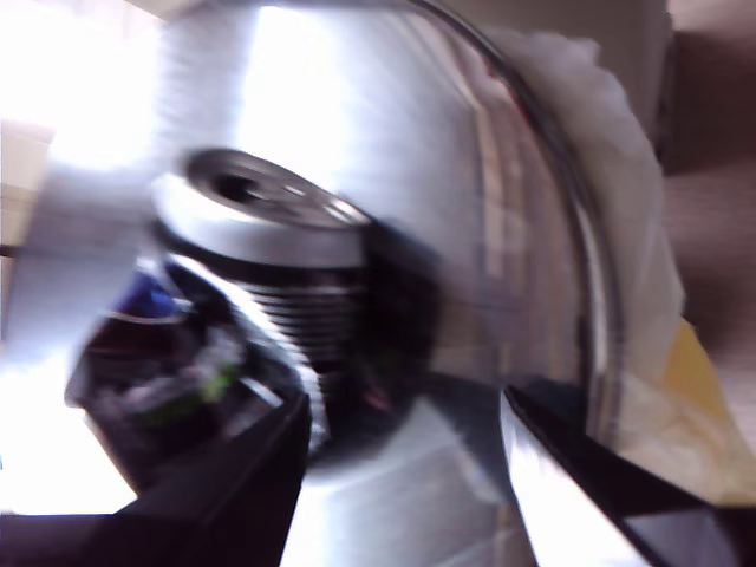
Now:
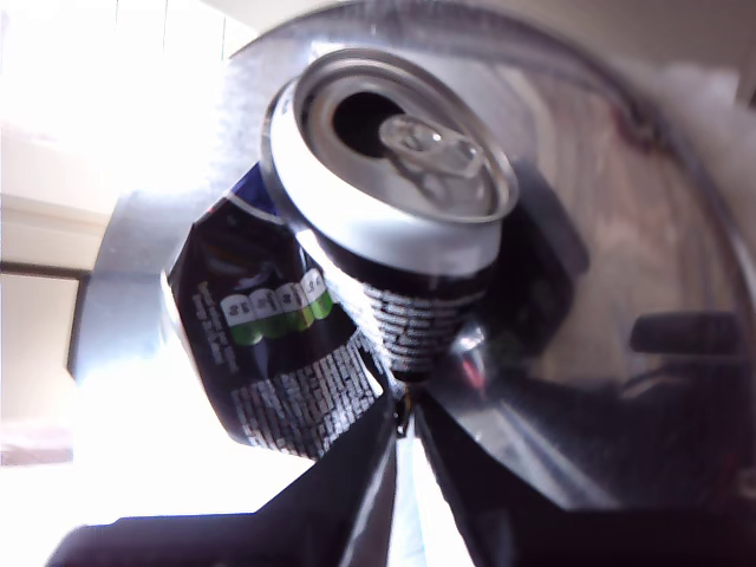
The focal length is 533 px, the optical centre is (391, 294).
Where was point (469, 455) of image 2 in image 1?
on the gripper
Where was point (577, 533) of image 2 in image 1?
on the gripper
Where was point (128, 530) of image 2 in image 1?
on the gripper
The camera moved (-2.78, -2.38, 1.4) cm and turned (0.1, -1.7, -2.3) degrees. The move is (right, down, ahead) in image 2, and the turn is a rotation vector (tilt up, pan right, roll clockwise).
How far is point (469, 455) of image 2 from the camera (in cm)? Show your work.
In image 1: it moves with the camera, so can't triangulate
Depth by eye ≈ 9.5 cm
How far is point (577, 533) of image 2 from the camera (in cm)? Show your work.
In image 1: it moves with the camera, so can't triangulate
Depth by eye ≈ 5.4 cm
